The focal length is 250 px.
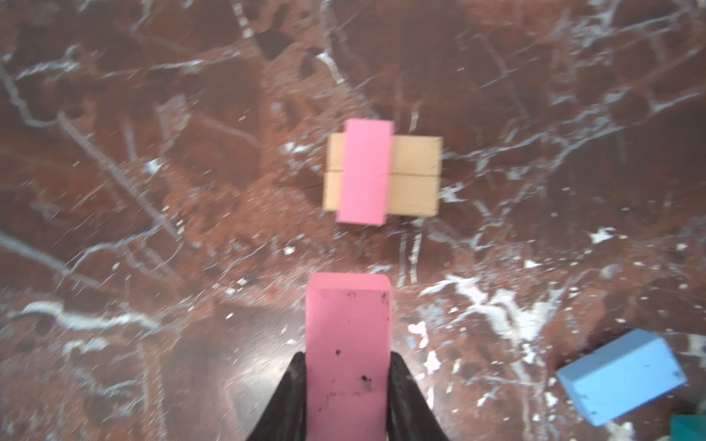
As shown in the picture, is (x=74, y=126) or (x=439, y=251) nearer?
(x=439, y=251)

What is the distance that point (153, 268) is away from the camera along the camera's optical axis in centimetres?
19.2

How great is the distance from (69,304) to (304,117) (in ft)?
0.756

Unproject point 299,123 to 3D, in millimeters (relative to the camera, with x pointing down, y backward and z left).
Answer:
(-70, -188, 34)

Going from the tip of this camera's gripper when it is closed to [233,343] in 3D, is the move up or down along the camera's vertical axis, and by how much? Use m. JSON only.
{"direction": "down", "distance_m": 0.034}

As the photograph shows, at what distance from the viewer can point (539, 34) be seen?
0.178m

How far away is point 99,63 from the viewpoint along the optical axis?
0.200m

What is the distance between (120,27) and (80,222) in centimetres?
15.1

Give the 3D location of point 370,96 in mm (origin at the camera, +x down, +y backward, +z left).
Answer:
(-88, -185, -20)

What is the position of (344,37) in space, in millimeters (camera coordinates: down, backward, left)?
(-130, -187, -1)

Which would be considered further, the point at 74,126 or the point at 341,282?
the point at 74,126

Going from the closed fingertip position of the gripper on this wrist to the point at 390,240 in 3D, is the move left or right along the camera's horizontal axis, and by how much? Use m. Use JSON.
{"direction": "right", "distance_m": 0.035}

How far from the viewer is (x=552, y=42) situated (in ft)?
0.581

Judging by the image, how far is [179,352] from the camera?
0.189m

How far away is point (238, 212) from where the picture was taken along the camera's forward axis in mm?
189

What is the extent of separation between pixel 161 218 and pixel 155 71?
0.109 m

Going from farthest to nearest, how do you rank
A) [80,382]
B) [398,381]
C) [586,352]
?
[80,382], [586,352], [398,381]

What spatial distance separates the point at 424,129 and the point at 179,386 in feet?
0.842

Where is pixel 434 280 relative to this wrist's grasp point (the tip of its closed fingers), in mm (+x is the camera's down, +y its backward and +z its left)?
(-11, -84, -66)

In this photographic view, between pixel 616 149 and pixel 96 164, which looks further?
pixel 96 164

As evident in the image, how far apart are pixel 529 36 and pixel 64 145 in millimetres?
365

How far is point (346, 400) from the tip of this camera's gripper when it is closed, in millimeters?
12

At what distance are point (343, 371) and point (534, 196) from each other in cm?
17.5

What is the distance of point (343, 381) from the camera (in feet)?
0.272

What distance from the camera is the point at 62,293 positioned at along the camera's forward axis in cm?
19.7

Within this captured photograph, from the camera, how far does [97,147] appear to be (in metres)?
0.198

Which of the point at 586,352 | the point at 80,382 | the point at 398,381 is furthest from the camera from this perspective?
the point at 80,382
